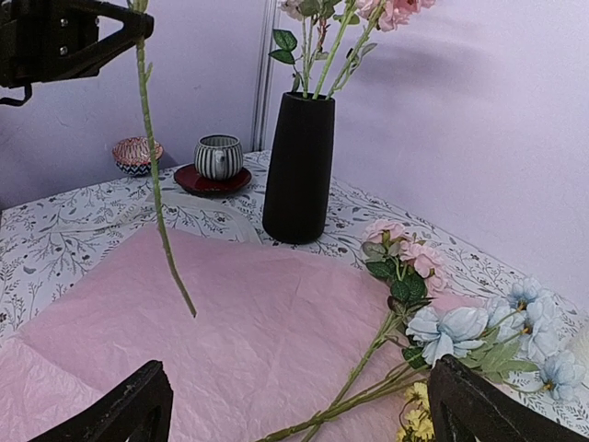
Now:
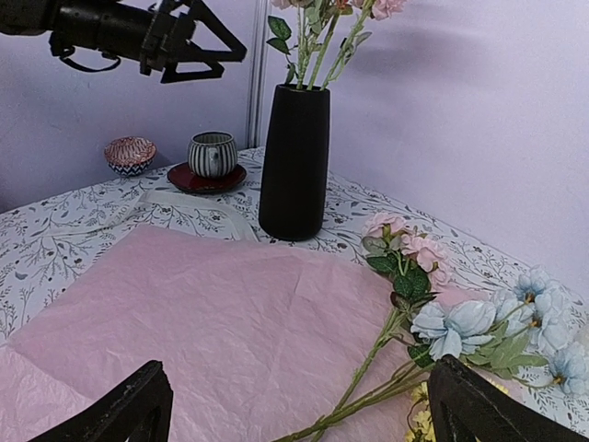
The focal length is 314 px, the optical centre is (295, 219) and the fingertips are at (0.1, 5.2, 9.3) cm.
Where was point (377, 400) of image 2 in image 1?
[371, 398]
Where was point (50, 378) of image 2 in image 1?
[58, 369]
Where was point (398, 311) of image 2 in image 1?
[394, 315]
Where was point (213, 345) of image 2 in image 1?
[216, 342]
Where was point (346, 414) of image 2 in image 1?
[341, 411]
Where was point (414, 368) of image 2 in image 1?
[408, 369]
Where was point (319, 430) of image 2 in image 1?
[315, 424]
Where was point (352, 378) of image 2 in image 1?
[348, 377]
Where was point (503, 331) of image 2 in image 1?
[495, 337]
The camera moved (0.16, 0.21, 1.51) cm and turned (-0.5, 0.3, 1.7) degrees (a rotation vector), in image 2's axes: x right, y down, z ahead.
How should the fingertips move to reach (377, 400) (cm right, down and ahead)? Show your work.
Same point in image 1: (371, 398)
Lens distortion: too large to triangulate
Estimated depth: about 22.2 cm
Right of the camera: about 6.7 cm
Down from the camera: about 14.8 cm
Offset = (right, down, depth) - fingertips = (6.7, 14.8, 22.2) - (0.1, 5.2, 9.3) = (6.6, 9.6, 12.9) cm
Is that point where the fingertips would close? no
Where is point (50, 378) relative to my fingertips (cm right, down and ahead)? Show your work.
Same point in image 1: (58, 369)
Lens distortion: too large to triangulate
Estimated depth: about 20.0 cm
Right of the camera: about -22.6 cm
Down from the camera: about 14.6 cm
Offset = (right, down, depth) - fingertips = (-22.6, 14.6, 20.0) - (0.1, 5.2, 9.3) = (-22.7, 9.4, 10.7) cm
Is that point where the fingertips would close? no
